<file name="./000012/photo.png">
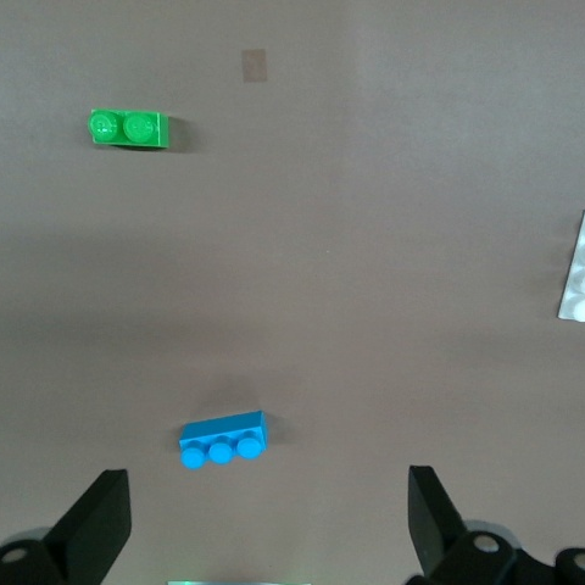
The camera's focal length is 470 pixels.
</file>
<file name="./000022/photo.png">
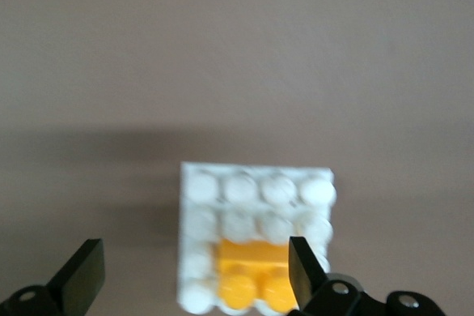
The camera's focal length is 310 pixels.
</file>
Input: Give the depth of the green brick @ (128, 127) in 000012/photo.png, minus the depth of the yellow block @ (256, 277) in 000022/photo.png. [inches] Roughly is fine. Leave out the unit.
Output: 8
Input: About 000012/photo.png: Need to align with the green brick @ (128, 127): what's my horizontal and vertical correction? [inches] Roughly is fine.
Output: 6 left / 8 up
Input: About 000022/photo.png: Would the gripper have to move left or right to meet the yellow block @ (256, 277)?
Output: right
